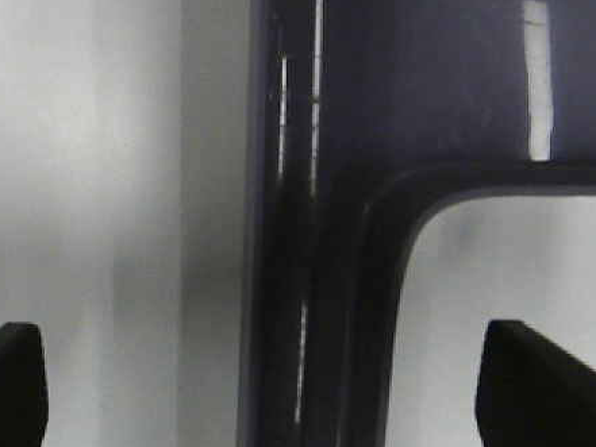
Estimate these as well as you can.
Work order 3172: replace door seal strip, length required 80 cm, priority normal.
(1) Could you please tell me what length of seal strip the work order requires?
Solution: The work order requires 80 cm of seal strip.
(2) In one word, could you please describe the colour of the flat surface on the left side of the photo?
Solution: Grey
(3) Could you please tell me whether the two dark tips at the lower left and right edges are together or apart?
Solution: Spread apart
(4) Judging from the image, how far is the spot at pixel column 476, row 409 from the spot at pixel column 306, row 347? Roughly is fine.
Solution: The distance is about 5 cm.
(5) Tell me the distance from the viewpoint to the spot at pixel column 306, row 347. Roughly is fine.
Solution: The camera is 16 cm from the spot at pixel column 306, row 347.
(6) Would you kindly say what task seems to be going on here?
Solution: The gripper seems to be positioned over a dark, glossy edge or frame, perhaps to grasp it, though the exact task isn't clear.
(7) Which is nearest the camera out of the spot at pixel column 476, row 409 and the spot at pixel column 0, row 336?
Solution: It looks like the spot at pixel column 0, row 336 is nearer.
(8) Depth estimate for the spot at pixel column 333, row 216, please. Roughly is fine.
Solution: Looks like 16 cm.
